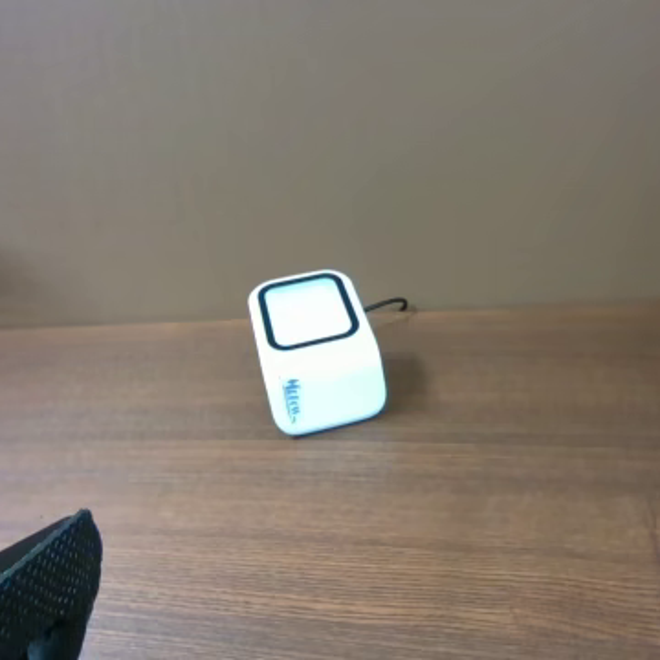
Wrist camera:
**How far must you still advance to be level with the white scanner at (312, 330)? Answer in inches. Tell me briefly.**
Close to 13.7 in.

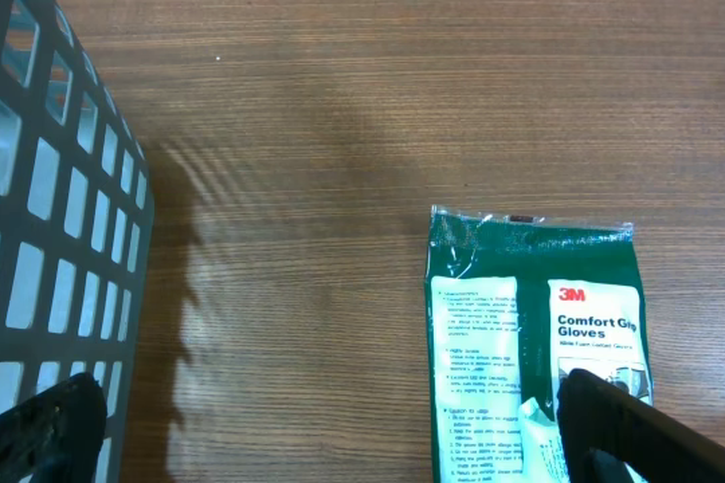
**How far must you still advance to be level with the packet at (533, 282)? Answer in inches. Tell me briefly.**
Close to 6.3 in.

